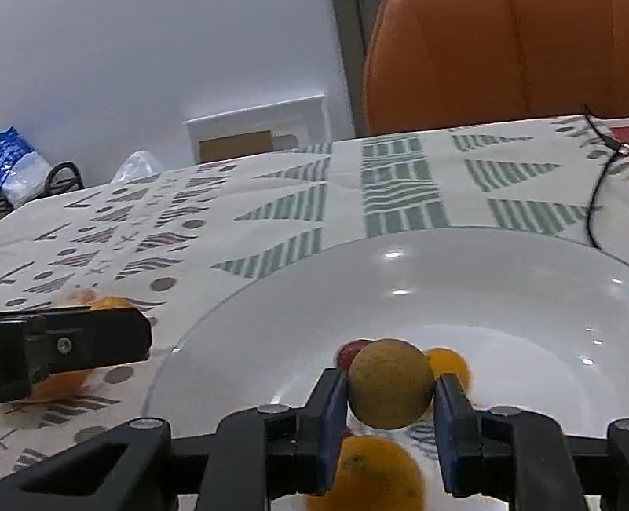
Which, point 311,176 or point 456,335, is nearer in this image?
point 456,335

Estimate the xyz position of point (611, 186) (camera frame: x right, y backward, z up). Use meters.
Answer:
(0.201, -0.361, 0.047)

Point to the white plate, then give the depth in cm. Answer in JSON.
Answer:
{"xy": [615, 323], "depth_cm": 20.8}

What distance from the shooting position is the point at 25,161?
73.37 inches

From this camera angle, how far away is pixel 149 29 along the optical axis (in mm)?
1714

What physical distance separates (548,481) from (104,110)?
6.574ft

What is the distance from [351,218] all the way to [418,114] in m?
0.373

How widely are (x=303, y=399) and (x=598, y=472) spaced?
0.175m

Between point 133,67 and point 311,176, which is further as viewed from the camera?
point 133,67

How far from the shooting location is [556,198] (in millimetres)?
373

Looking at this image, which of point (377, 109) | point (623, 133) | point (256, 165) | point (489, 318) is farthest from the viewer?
point (377, 109)

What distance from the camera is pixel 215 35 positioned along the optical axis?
169.9cm

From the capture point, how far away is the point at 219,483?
0.240ft

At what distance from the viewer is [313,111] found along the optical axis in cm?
174.1

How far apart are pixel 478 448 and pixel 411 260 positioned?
19.2 cm

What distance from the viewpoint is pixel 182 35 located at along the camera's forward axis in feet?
5.618

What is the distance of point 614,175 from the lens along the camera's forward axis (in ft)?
1.212

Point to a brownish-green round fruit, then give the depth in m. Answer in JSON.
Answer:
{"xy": [391, 382], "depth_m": 0.126}

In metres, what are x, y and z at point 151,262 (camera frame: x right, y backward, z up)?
(-0.117, -0.408, -0.005)

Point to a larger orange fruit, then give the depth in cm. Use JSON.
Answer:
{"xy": [371, 500], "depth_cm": 16.0}
